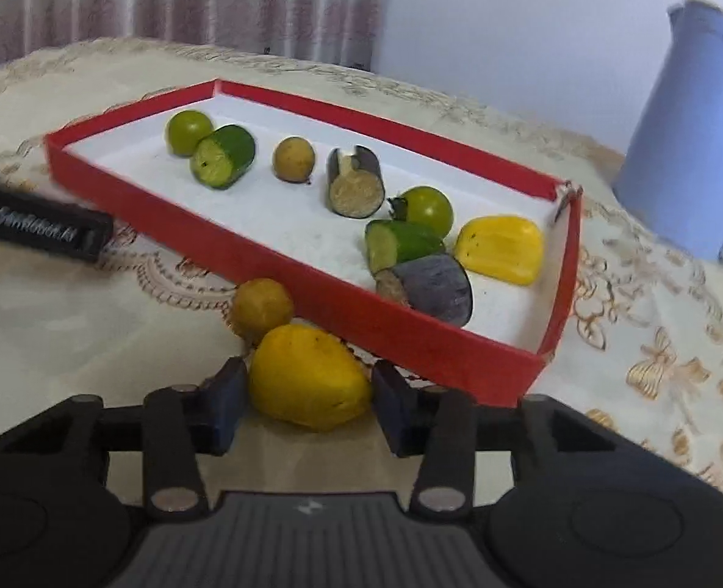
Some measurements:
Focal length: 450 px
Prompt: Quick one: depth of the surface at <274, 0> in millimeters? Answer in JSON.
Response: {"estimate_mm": 991}

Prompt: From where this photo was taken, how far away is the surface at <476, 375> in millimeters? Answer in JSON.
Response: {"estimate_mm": 171}

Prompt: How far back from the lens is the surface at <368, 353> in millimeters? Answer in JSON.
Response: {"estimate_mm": 196}

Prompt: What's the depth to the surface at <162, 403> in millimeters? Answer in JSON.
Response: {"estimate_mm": 83}

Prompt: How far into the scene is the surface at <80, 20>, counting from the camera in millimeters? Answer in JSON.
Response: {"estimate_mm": 716}

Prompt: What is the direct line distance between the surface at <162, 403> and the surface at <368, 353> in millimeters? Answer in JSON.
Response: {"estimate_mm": 121}

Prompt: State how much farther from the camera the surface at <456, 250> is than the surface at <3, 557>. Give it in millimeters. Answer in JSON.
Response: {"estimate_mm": 213}

